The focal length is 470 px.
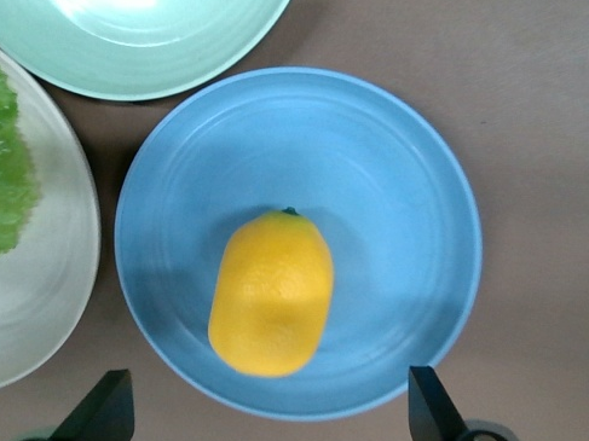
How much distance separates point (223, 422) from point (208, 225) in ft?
0.447

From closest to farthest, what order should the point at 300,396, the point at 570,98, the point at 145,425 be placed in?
1. the point at 570,98
2. the point at 300,396
3. the point at 145,425

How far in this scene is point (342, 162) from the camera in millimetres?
252

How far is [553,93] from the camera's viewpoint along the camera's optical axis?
0.795 feet

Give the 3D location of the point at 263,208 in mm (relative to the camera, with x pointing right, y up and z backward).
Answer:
(-18, 7, -263)

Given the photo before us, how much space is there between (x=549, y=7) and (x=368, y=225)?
0.146 metres

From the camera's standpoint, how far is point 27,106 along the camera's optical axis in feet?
0.855

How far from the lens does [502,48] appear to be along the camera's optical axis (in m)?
0.240

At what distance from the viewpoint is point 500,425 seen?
0.290 m

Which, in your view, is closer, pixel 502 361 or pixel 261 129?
pixel 261 129

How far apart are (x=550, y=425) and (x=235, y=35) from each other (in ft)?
0.963

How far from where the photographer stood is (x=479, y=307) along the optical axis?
27.4 centimetres

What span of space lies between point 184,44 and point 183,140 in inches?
1.98

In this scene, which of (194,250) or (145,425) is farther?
(145,425)

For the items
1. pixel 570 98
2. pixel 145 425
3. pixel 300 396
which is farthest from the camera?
pixel 145 425

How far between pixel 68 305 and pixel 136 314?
0.149 ft

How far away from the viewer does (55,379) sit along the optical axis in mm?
316

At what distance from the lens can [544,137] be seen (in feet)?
0.814

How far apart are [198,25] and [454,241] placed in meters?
0.175

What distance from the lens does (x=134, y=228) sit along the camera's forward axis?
0.844 feet

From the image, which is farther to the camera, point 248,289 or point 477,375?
point 477,375

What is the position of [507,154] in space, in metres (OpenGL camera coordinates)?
(0.116, 0.036, -0.252)

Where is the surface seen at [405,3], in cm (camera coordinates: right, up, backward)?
(5.8, 11.4, -24.0)
